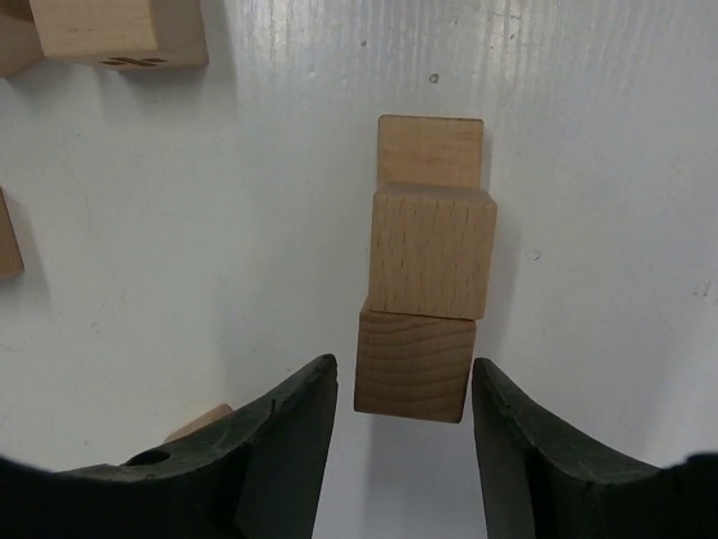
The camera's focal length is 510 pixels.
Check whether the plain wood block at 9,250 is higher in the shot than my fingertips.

Yes.

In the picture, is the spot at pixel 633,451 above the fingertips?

No.

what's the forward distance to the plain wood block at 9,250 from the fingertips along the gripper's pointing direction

39 millimeters in the pointing direction.

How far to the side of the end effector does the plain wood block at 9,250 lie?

I'd say 133 millimeters to the left.

